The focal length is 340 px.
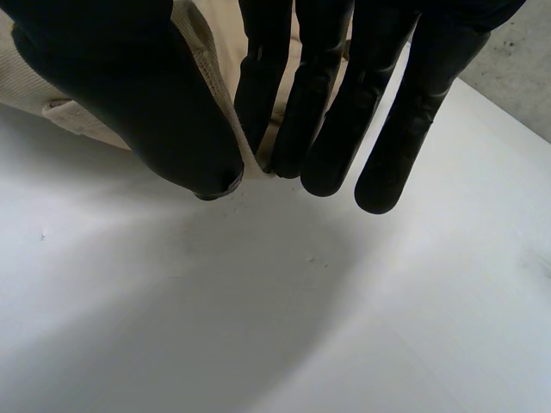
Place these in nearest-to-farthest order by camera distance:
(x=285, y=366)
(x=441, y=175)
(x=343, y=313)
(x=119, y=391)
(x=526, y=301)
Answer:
(x=119, y=391), (x=285, y=366), (x=343, y=313), (x=526, y=301), (x=441, y=175)

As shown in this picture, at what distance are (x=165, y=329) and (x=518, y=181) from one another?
0.367 meters

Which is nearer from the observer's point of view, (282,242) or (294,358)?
(294,358)

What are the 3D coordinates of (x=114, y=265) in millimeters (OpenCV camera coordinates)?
(-57, 22, 123)

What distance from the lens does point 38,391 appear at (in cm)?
9.2

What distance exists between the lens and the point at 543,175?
390 millimetres

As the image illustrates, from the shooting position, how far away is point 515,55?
51.6 centimetres

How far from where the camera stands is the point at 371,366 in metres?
0.137

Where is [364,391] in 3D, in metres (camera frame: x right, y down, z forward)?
(0.035, 0.072, 0.128)

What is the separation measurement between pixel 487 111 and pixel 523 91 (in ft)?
0.296

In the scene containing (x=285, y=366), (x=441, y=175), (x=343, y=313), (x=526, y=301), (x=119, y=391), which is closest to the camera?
(x=119, y=391)

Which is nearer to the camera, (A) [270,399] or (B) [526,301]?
(A) [270,399]

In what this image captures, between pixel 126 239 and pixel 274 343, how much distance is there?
0.069m

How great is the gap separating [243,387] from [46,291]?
72mm

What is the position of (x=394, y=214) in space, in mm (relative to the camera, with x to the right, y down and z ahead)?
(77, 7, 214)

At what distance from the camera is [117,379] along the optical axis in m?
0.101

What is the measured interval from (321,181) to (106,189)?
90mm

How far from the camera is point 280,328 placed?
0.434ft

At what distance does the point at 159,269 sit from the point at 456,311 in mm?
152

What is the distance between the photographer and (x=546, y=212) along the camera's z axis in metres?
0.313

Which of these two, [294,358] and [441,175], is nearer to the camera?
[294,358]

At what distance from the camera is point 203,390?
0.108 metres

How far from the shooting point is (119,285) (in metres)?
0.119
